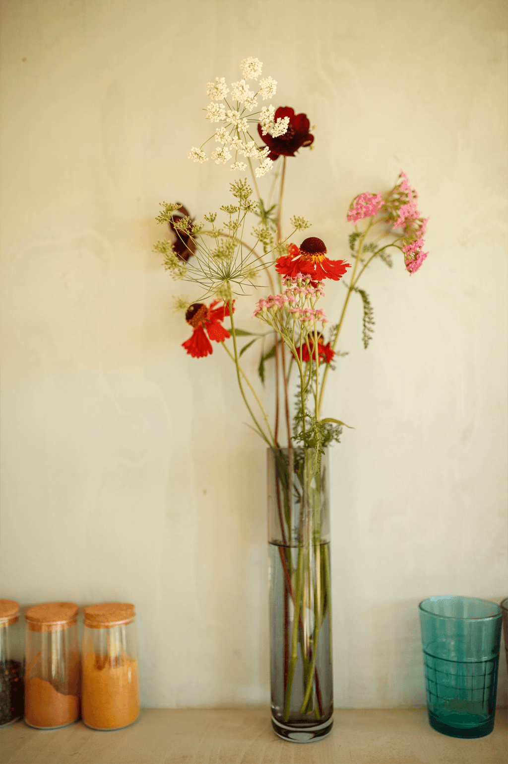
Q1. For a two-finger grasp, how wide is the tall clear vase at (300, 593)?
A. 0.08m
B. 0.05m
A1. B

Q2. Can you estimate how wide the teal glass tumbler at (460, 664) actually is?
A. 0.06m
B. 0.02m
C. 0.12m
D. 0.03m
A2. A

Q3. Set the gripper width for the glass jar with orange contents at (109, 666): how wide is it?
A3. 0.05m

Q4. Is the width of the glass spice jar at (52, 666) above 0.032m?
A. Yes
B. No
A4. A

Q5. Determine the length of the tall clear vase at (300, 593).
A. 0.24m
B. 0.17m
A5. A

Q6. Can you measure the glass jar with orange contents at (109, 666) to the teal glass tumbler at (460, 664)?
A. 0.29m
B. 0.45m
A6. A

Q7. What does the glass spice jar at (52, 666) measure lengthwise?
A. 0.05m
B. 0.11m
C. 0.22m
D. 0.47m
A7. B

